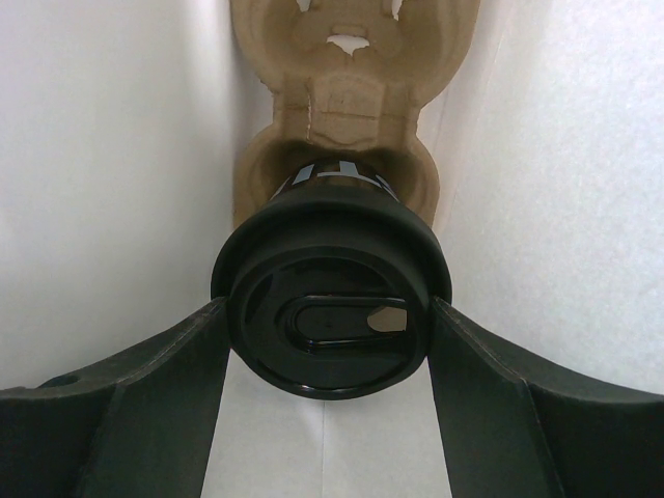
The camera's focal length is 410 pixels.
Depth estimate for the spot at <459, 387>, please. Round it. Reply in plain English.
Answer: That's 4 in.
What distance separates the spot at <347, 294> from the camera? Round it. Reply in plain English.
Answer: The camera is 5 in from the spot at <347, 294>.
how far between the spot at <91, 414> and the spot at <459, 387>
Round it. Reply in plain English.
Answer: Estimated: 3 in.
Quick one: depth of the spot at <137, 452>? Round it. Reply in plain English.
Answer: Looks like 3 in.
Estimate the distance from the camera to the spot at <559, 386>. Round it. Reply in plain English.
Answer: Around 3 in.
